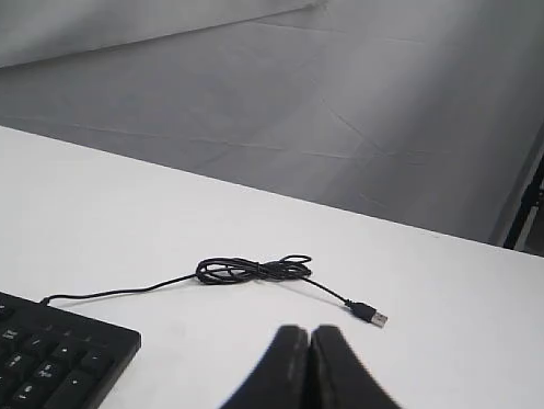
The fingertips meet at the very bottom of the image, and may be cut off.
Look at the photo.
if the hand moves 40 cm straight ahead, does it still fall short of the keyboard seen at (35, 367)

No

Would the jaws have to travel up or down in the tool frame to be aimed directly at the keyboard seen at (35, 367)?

Down

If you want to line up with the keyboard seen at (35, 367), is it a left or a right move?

Left

